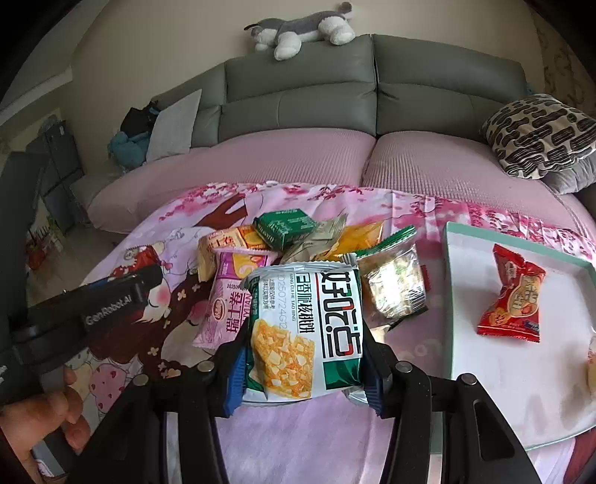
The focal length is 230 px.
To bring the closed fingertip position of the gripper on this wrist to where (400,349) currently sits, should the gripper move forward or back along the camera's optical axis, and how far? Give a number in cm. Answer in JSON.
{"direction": "forward", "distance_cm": 3.2}

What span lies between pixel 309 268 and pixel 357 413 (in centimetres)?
11.2

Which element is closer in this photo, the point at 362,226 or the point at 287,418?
the point at 287,418

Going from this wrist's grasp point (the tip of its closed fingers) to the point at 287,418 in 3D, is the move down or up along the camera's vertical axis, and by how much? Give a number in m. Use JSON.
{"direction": "down", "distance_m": 0.075}

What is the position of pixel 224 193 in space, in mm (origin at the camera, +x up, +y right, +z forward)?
(136, -152, 416)

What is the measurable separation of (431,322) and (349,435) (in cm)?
11.6

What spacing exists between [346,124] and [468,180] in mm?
606

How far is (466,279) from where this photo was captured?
19.3 cm

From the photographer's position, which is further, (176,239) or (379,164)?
(379,164)

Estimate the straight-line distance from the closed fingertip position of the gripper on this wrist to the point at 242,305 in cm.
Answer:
7.3

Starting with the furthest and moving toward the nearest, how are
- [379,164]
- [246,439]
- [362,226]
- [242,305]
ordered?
[379,164] > [362,226] > [242,305] > [246,439]

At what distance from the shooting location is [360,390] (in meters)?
0.09

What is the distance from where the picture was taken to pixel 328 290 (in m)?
0.10

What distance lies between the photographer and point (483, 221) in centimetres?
25.2

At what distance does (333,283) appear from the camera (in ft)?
0.34

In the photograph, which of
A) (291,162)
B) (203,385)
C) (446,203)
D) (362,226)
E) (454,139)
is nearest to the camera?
(203,385)

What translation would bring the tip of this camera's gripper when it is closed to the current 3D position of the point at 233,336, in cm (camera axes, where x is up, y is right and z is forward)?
(-2.2, -5.6, 4.3)

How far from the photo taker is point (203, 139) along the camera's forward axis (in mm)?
1014

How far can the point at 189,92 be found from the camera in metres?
0.96

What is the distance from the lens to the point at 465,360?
0.14 m

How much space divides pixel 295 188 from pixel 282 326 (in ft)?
1.09

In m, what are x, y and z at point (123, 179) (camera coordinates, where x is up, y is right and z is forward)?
(0.464, -0.993, 0.921)

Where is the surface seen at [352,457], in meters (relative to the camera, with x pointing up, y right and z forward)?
(-0.128, 0.033, 0.108)

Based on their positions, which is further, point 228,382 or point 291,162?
point 291,162

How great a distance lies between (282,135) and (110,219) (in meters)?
0.92

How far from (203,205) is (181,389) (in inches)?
15.23

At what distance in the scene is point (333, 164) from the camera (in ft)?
1.64
